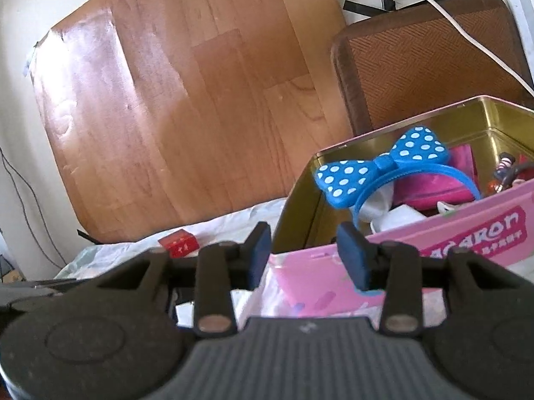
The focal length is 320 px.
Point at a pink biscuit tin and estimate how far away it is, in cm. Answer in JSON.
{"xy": [508, 227], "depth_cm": 19.7}
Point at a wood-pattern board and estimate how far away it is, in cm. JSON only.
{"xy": [188, 94], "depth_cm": 54.5}
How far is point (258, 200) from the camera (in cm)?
60.8
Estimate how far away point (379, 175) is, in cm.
34.4
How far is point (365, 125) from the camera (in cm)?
54.1
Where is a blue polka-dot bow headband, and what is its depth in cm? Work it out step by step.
Position in the image: (346, 183)
Opposite edges: (320, 188), (446, 163)
Size in the image = √((446 − 320)² + (188 − 163)²) = 128 px
Real size ≈ 14.5 cm
Distance = focal length × real size ÷ size in the image = 320 × 14.5 ÷ 128 = 36.2 cm
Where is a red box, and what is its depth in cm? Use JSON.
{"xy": [181, 242], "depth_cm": 47.2}
